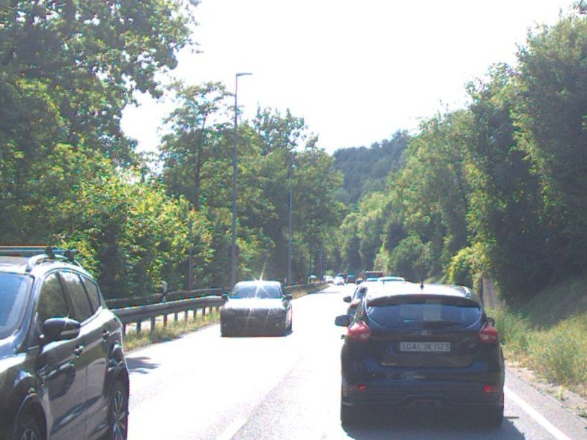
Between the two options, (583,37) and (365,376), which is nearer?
(365,376)

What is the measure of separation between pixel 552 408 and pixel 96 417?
6.51 metres

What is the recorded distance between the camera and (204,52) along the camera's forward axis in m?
45.2

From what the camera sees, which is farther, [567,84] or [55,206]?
[55,206]

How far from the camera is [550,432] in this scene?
39.6 ft

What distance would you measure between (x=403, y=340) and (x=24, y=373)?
397 cm

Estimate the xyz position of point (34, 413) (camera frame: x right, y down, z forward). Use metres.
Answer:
(-1.91, 1.37, 9.13)

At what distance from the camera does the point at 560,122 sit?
1156 inches

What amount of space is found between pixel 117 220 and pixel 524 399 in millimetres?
29212

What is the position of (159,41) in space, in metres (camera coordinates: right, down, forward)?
(-3.50, -4.50, 32.75)

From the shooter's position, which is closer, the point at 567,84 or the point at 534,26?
the point at 567,84

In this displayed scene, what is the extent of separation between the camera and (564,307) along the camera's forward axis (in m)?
31.6

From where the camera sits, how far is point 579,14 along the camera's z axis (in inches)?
1302

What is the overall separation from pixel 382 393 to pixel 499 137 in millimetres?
26662

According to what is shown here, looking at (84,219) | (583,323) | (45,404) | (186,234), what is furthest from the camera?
(186,234)

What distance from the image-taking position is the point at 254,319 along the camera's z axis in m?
34.3

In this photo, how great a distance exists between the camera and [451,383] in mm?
12267

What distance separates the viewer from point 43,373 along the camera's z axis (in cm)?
953

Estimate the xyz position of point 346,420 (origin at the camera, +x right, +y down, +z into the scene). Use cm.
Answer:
(56, 204, 1286)

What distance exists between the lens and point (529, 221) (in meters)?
38.5

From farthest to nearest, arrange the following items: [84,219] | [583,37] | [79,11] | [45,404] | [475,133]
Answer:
[84,219] > [475,133] > [79,11] > [583,37] > [45,404]

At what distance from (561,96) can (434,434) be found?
18.1 m

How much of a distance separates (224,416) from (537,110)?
67.1 feet
